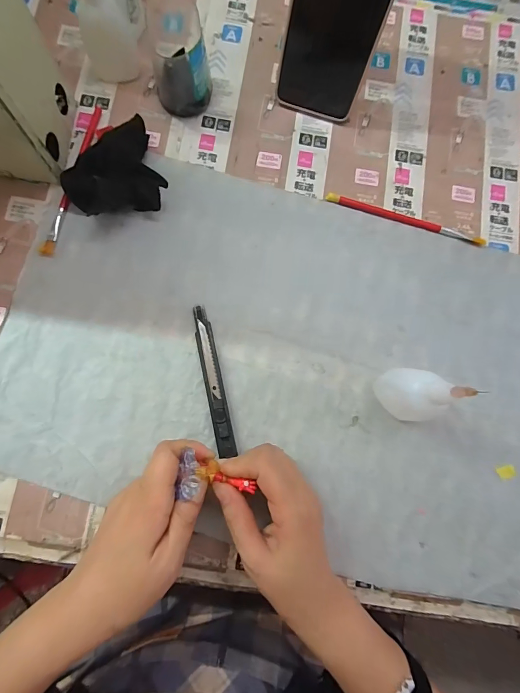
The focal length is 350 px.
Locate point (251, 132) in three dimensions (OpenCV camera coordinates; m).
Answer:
(-0.009, -0.209, 0.338)

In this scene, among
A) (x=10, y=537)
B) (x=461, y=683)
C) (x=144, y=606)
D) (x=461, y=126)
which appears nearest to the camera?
(x=144, y=606)

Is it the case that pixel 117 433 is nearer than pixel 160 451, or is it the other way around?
pixel 160 451

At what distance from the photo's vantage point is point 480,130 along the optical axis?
0.356m

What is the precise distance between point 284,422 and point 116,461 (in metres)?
0.140

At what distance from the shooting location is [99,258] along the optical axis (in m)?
0.307

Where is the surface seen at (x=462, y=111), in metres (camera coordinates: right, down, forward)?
(0.206, -0.240, 0.358)

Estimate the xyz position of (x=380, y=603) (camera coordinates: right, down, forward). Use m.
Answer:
(0.097, 0.208, 0.289)

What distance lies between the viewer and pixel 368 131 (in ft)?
1.139

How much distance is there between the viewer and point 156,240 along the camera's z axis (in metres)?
0.313

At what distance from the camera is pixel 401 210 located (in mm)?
336

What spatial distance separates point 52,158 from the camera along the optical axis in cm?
28.9

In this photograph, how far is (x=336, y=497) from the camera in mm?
290

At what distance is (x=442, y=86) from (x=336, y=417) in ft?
1.166

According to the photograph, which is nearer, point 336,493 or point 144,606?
point 144,606

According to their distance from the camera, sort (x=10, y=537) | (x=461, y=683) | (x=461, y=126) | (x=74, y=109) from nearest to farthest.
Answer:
(x=10, y=537) → (x=74, y=109) → (x=461, y=126) → (x=461, y=683)

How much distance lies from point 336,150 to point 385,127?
0.191 ft

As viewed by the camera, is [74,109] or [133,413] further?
[74,109]

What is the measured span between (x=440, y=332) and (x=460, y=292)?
1.84 inches

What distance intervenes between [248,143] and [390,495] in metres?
0.346

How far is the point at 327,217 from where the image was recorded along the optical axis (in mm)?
327

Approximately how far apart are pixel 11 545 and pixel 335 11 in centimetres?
57.4

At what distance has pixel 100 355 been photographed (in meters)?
0.292
